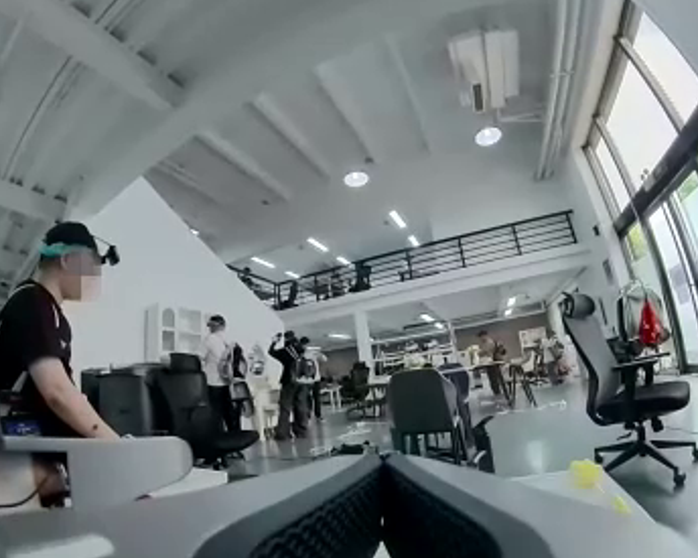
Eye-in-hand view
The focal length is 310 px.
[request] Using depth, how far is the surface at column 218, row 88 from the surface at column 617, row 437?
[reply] I'd say 3536 mm.
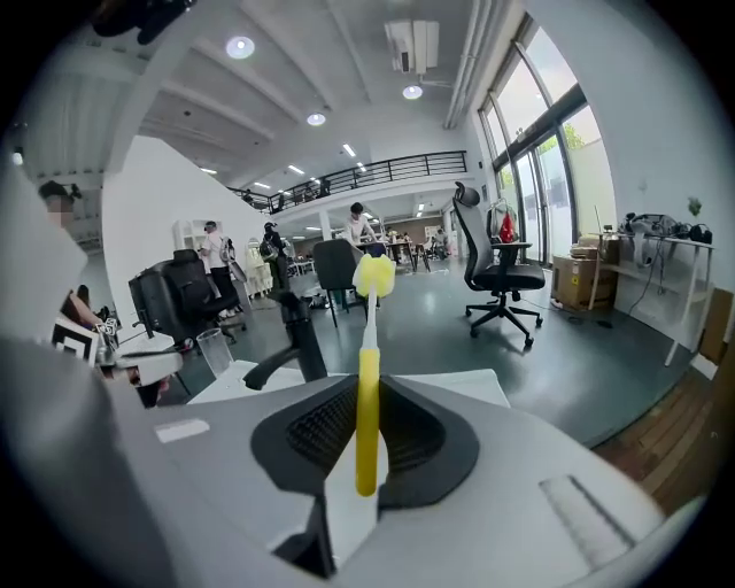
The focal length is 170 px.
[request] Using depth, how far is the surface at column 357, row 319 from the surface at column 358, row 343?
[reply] I'd say 467 mm.
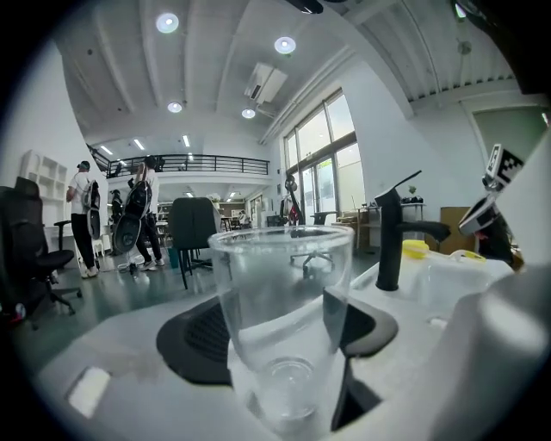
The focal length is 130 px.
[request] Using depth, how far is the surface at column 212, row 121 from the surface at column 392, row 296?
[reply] I'd say 7389 mm.
